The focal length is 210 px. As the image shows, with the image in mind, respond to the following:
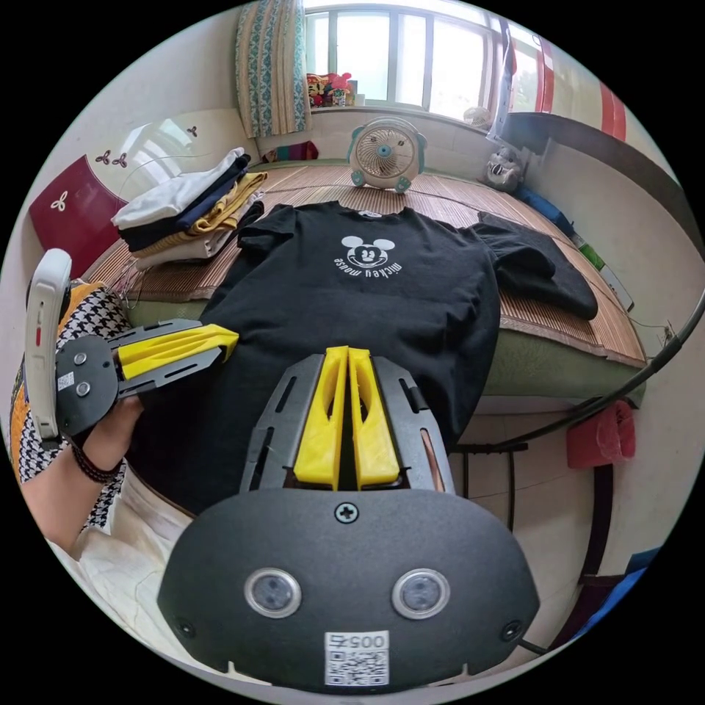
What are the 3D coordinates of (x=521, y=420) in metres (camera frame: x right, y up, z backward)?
(0.801, -0.299, -0.762)

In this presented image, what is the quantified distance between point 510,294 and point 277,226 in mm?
605

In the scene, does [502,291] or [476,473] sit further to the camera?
[476,473]

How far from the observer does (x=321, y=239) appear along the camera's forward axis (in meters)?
0.462

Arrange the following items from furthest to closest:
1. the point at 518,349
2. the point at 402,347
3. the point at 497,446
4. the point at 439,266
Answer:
the point at 497,446 > the point at 439,266 > the point at 518,349 > the point at 402,347

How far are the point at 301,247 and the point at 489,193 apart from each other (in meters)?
1.440

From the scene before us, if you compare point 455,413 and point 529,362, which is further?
point 529,362

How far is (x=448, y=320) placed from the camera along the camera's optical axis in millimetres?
304

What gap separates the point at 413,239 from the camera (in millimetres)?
474

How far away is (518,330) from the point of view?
324 mm

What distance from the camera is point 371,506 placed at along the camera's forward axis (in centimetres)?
4.7

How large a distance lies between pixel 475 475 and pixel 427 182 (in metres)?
1.510

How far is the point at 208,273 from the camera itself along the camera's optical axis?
0.411 meters

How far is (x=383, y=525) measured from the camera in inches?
1.69

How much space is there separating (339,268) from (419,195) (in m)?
0.670

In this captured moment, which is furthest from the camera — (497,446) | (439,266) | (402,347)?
(497,446)

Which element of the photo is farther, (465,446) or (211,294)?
(465,446)

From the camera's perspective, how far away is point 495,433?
74.0 cm

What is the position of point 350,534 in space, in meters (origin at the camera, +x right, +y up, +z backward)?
(-0.001, -0.045, -0.041)

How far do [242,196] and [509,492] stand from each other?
4.668 ft

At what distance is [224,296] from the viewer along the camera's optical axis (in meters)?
0.365

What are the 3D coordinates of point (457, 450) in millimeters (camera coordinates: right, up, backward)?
(415, -370, -714)

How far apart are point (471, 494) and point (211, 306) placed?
102.8cm
